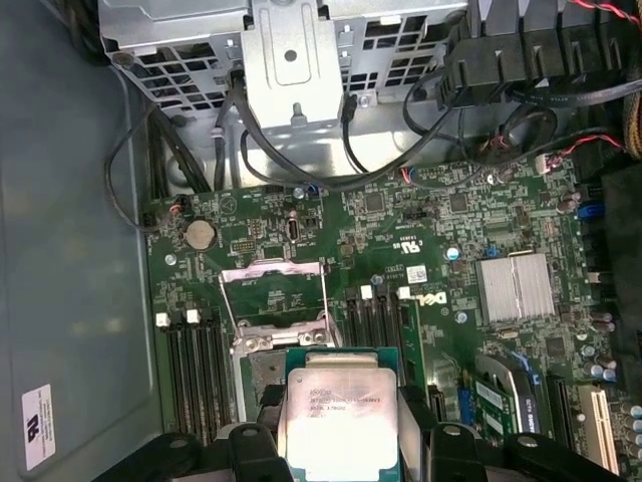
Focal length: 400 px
Estimate the camera's range to pixel [306, 57]. Report lengths in inches. Number only.
7.9
If I drew a straight line from pixel [115, 282] to pixel [306, 57], how long would it be? Report lengths in inches. Number only.
6.7
What is the Euclidean distance between pixel [239, 233] and pixel [49, 238]? Report lengths in inches. Number only.
4.6
please estimate depth for pixel [49, 238]
Report lengths in inches. Number only.
7.2
